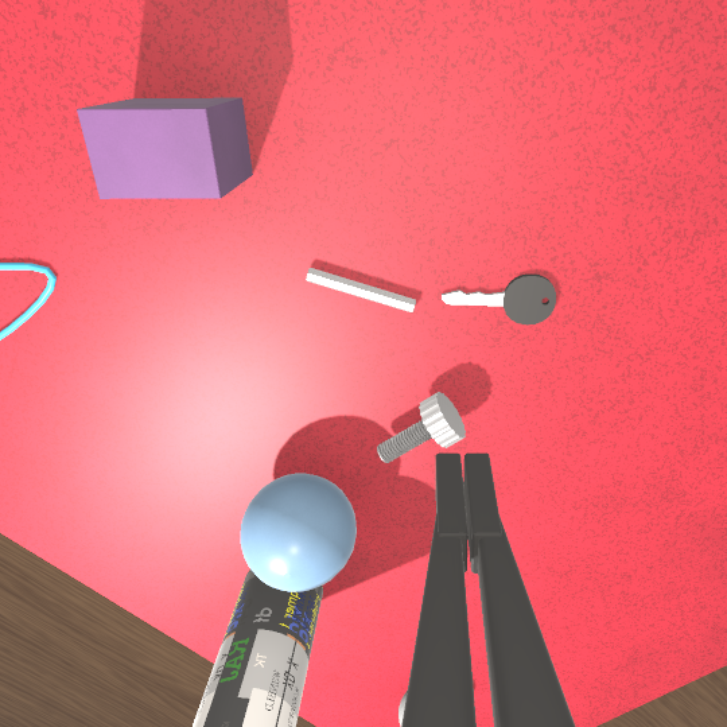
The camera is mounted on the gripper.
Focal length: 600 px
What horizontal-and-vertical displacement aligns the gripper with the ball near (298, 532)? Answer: 7.6 cm left, 11.7 cm down
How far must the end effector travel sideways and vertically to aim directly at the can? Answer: 10.0 cm left, 19.2 cm down
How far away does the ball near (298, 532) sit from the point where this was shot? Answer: approximately 31.2 cm
